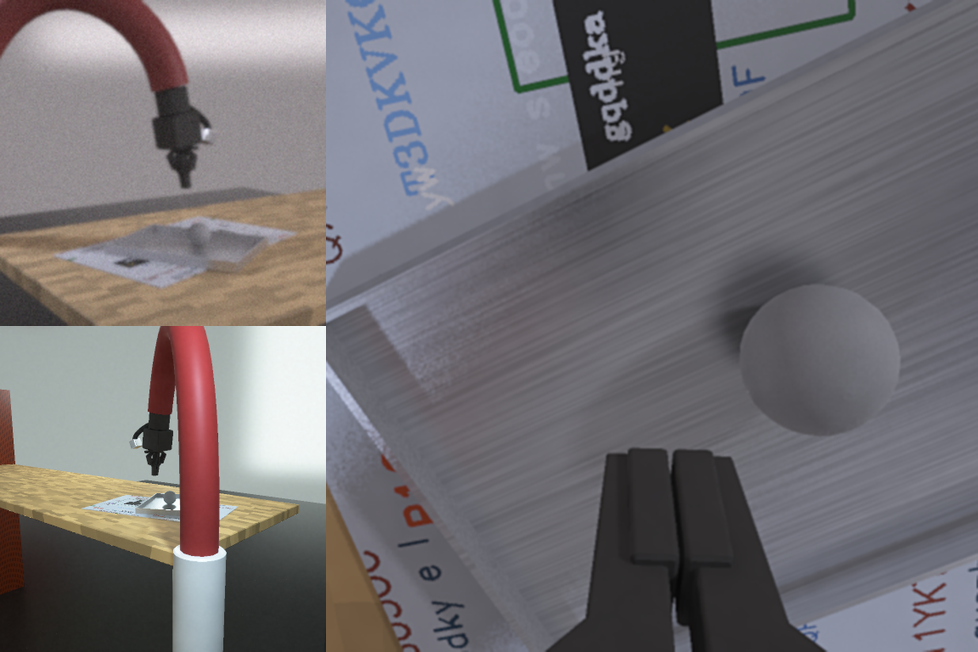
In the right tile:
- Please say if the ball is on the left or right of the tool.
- Going by the photo, right.
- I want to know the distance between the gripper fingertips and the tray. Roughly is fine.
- Roughly 9 cm.
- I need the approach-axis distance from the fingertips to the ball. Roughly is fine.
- 5 cm forward.
